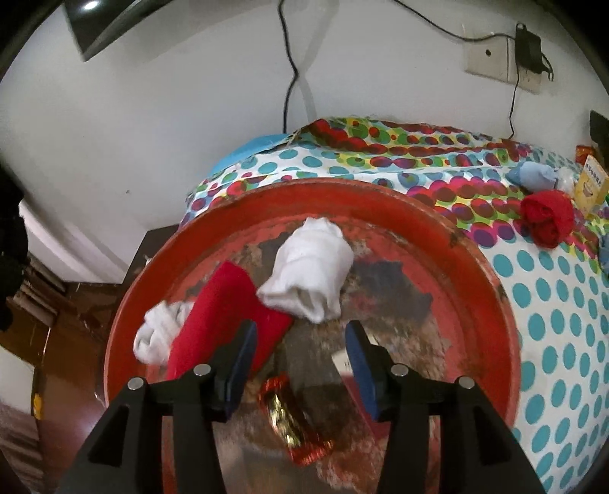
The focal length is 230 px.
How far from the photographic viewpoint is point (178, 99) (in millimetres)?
283

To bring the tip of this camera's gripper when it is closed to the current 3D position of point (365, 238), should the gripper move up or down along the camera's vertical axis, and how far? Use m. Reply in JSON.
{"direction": "up", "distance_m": 0.056}

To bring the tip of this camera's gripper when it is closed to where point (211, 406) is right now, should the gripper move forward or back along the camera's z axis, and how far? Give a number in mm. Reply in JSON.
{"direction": "back", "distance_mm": 69}

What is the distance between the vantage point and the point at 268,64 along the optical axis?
0.240 metres

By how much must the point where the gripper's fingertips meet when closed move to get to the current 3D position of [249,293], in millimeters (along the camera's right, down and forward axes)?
(-35, -13, 28)

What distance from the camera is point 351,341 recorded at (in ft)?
0.339

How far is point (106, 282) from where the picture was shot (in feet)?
3.599

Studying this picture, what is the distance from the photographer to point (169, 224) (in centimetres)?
56.5

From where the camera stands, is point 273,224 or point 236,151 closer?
point 273,224

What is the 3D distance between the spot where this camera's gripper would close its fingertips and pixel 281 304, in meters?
0.033

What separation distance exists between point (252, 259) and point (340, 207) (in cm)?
9.8

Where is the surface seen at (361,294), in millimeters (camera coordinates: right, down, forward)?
(48, 26, 177)

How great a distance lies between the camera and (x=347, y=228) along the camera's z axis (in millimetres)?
216

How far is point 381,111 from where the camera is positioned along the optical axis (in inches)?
11.32

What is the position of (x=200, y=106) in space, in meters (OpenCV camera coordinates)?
(-0.165, -0.256, 0.298)

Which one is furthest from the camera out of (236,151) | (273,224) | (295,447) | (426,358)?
(236,151)

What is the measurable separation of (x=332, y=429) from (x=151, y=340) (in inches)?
6.10

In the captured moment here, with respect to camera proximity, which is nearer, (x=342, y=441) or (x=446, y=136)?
(x=342, y=441)

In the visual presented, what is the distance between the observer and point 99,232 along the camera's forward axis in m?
0.637

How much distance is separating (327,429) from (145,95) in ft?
1.702

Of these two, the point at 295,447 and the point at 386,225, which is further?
the point at 386,225

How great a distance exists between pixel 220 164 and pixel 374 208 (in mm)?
237

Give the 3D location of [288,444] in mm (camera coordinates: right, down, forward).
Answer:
(-7, 110, 109)

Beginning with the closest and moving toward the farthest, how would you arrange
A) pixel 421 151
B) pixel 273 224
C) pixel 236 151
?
pixel 273 224 < pixel 421 151 < pixel 236 151

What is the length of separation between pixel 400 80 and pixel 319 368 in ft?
1.216

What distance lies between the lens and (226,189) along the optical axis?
26.6 centimetres

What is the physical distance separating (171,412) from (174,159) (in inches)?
18.52
